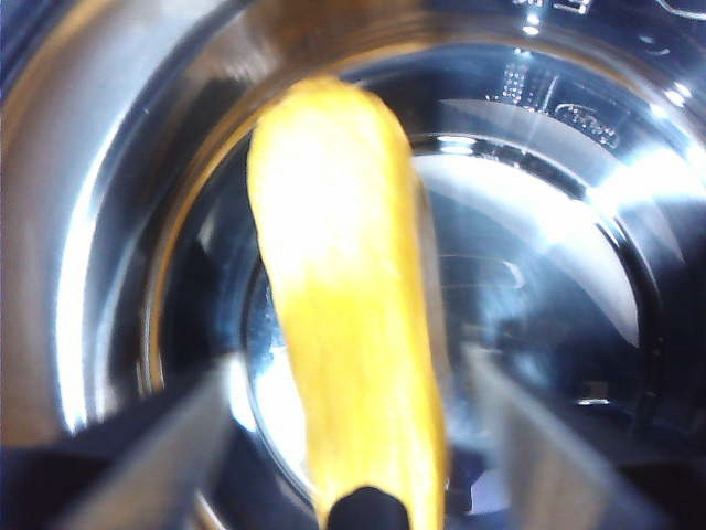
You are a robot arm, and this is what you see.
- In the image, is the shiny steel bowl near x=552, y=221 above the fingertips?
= yes
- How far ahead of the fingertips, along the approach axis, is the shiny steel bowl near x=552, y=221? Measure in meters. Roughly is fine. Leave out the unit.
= 0.05
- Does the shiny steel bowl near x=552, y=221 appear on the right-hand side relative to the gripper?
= yes
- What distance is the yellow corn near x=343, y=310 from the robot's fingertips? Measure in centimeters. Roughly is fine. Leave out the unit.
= 4
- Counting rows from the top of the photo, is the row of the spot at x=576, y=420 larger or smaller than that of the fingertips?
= larger
